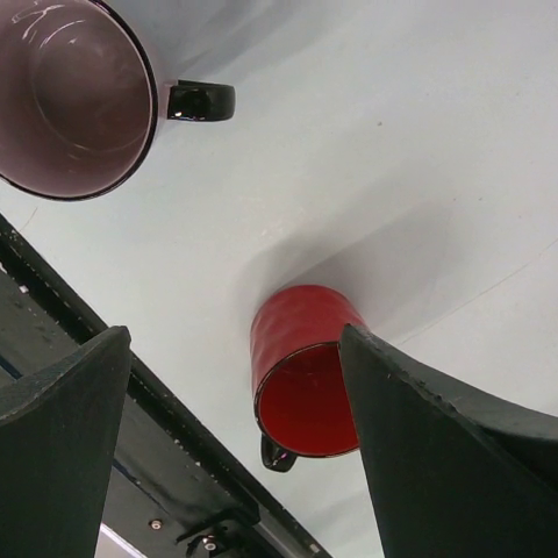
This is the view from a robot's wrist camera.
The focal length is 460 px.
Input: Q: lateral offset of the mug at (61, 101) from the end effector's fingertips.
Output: Left 10.2 centimeters.
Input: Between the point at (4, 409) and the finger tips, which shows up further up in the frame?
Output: The finger tips.
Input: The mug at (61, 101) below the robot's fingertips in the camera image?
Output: No.
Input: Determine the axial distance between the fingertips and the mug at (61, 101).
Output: 16.7 centimeters.
